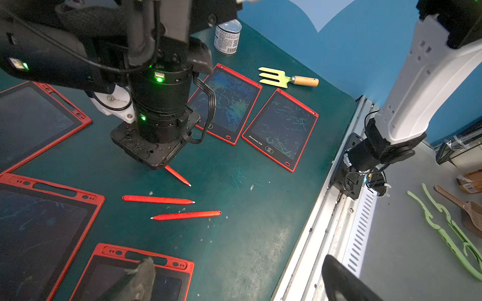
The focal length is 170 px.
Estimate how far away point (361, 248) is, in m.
0.345
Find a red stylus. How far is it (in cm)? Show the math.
Location: (204, 213)
Edge pixels: (150, 218), (221, 213)
Size in pixels = √((221 − 150)² + (218 − 213)²) = 71 px
Physical size ≈ 11.5 cm
Distance = focal length × physical size / size in pixels = 170 × 11.5 / 71 = 27.5 cm
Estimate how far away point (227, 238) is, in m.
0.288
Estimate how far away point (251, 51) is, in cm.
54.5
